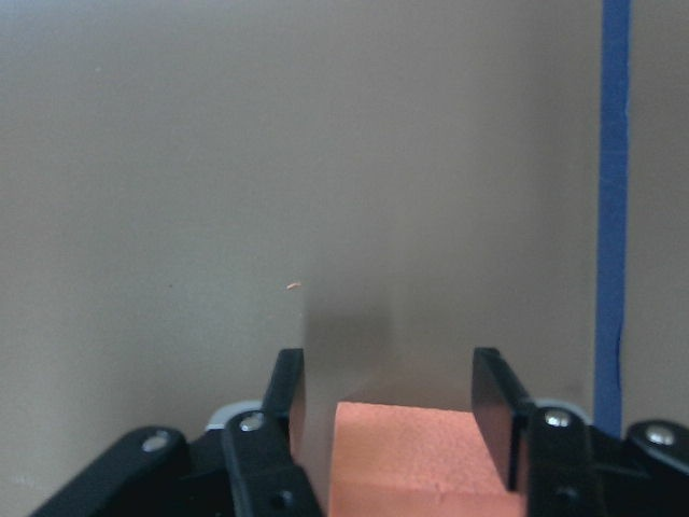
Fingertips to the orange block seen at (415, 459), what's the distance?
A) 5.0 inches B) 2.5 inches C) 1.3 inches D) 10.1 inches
C
